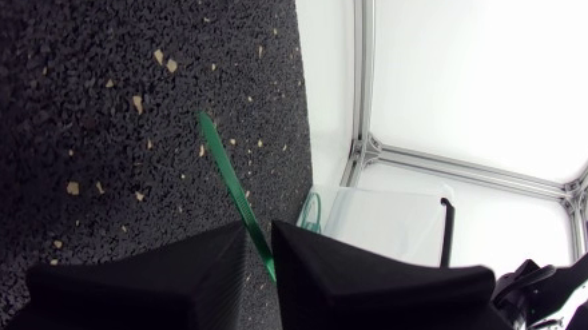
What depth would a depth sensor at the camera report for the spot at (42, 243)? (in centimeters) -> 6.8 centimetres
From where this photo was taken, how far away is the spot at (88, 219)? (in centimeters) -> 8.7 centimetres
Quick one: the spot at (23, 110) or the spot at (134, 143), which is farther out from the camera? -> The spot at (134, 143)
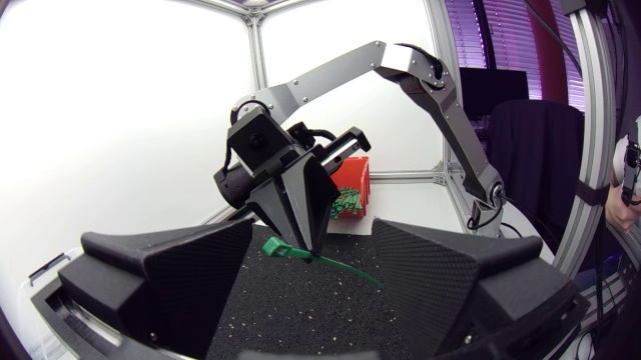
What depth would a depth sensor at the camera report for the spot at (505, 141)? (in centimeters) -> 68.7 centimetres
From where this photo was taken, how far away is the spot at (241, 25)? (in centimeters) -> 78.9 centimetres
Quick one: the spot at (488, 102) or the spot at (366, 278), which is farther out from the camera? -> The spot at (488, 102)
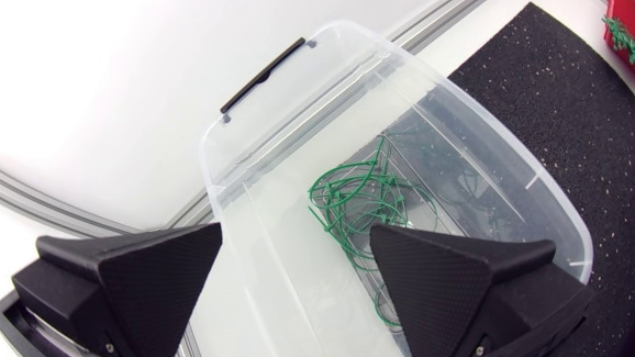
What depth would a depth sensor at the camera report for the spot at (182, 288)? (in centimeters) -> 7.2 centimetres
From where this photo was taken, how far away is the spot at (315, 197)? (in centimeters) -> 33.9 centimetres
Quick one: the spot at (361, 13) or the spot at (254, 186), which is farther out from the camera? -> The spot at (361, 13)
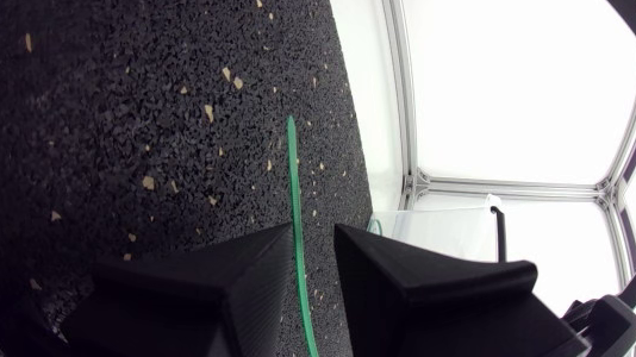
What depth would a depth sensor at the camera report for the spot at (223, 24)? (in centimeters) -> 9.9 centimetres
From where this photo was taken, how far away is the spot at (417, 261)? (in centimeters) -> 5.5 centimetres
Quick one: the spot at (170, 83) or the spot at (88, 96), which is farther out from the camera? -> The spot at (170, 83)
